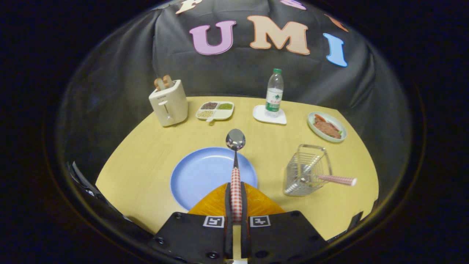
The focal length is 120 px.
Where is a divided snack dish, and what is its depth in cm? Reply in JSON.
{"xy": [215, 110], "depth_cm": 52.9}
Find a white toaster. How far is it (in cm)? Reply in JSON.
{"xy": [169, 102], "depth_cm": 39.5}
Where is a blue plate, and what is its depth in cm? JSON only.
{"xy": [199, 176], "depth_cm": 28.6}
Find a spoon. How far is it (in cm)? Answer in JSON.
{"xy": [235, 146], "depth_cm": 21.5}
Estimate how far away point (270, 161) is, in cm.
32.5
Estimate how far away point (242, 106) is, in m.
0.59
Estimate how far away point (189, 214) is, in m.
0.06
